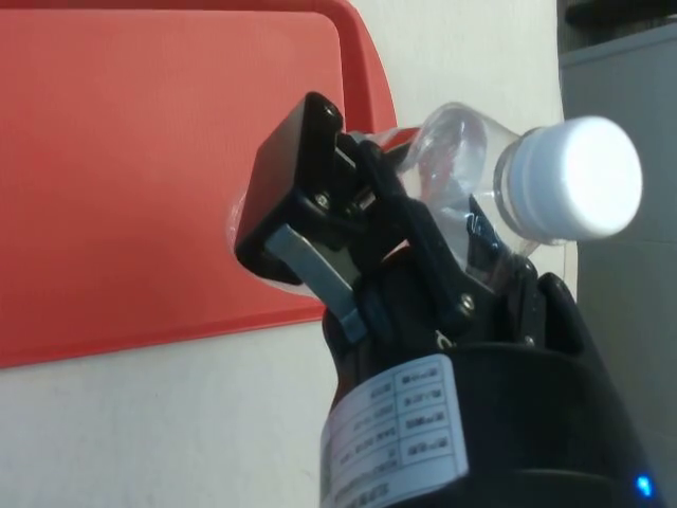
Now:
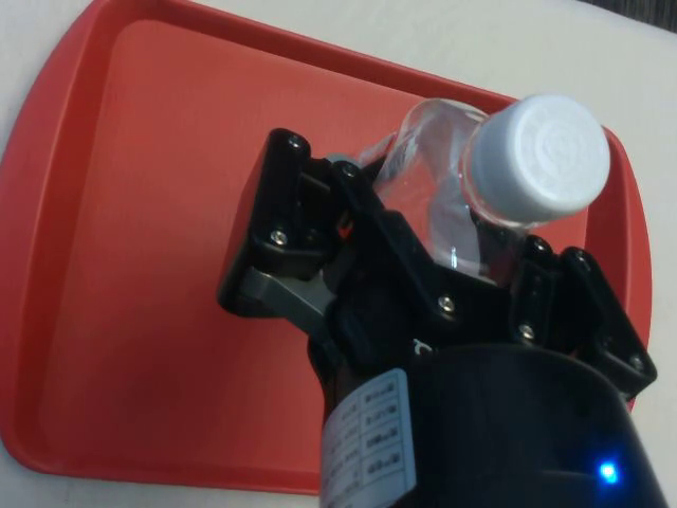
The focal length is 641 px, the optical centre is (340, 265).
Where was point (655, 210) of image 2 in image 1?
[403, 56]
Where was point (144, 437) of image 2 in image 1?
[17, 334]
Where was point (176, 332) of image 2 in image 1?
[15, 256]
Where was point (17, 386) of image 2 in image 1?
out of view
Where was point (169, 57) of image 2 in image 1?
out of view
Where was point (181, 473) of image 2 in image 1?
[53, 352]
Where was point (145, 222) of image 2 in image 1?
out of view
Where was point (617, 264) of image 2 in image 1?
[366, 116]
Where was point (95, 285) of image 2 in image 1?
out of view
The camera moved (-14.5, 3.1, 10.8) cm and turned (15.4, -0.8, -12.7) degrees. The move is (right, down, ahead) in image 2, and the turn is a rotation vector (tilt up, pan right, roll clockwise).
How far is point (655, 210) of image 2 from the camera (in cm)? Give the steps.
In image 1: (403, 56)
Lens distortion: small
Without the rotation = (403, 56) rotated by (-15.4, 0.8, 12.7) degrees = (433, 252)
Disparity in x = 433 - 655 = -222 px
Pixels from centre = 433 - 340 = 93 px
Depth = (focal length * move right - pixels from centre * move ahead) / disparity = (641 * (-14.5) - 93 * 10.8) / (-222) = (-9294.5 - 1004.4) / (-222) = -10298.9 / (-222) = 46.4 cm
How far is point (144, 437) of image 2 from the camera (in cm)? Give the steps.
In image 1: (17, 334)
Lens distortion: small
Without the rotation = (17, 334) rotated by (-15.4, 0.8, 12.7) degrees = (-15, 437)
Disparity in x = -15 - 144 = -159 px
Pixels from centre = -15 - 340 = -355 px
Depth = (focal length * move right - pixels from centre * move ahead) / disparity = (641 * (-14.5) - (-355) * 10.8) / (-159) = (-9294.5 - (-3834)) / (-159) = -5460.5 / (-159) = 34.3 cm
